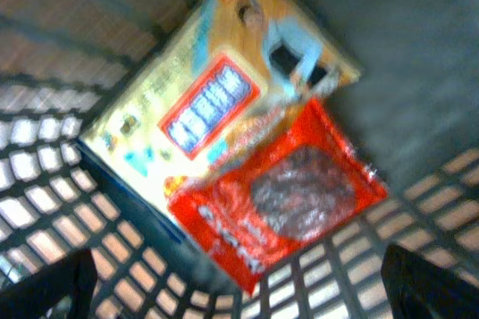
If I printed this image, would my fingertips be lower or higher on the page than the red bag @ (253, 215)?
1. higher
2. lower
2
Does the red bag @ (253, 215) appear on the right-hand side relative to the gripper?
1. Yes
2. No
1
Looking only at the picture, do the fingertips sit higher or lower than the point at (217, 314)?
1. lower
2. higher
2
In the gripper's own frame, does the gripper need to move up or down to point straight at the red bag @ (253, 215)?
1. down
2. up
1
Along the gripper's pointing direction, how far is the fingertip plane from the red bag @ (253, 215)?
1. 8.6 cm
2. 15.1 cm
2
